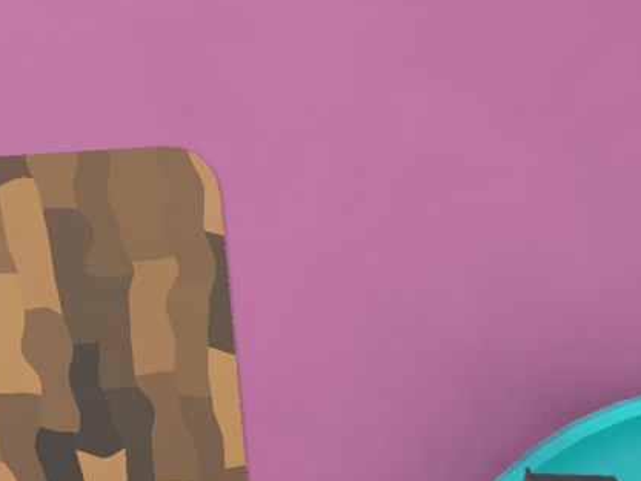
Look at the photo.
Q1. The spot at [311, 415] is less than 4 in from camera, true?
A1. No.

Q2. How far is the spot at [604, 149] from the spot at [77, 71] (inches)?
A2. 4.5

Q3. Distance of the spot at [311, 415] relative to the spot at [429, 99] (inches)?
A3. 3.1

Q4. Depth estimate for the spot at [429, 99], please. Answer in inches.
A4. 7.3

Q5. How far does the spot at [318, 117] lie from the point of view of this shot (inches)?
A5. 7.3

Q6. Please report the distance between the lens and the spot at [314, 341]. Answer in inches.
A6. 7.8

